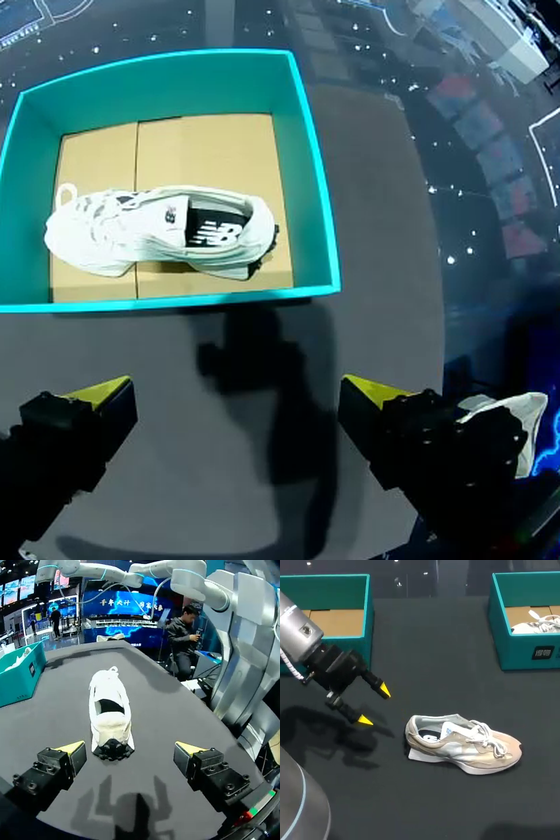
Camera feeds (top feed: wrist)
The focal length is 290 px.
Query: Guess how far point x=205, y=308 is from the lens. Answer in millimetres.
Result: 365 mm
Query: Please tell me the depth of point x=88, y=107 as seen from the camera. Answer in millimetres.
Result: 289 mm
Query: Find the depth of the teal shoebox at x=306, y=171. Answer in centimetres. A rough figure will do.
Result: 29 cm
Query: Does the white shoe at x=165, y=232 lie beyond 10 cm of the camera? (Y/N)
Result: Y
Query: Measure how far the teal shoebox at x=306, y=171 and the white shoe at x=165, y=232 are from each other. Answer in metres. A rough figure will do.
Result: 0.16 m
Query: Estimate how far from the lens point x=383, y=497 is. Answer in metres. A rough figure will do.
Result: 0.40 m
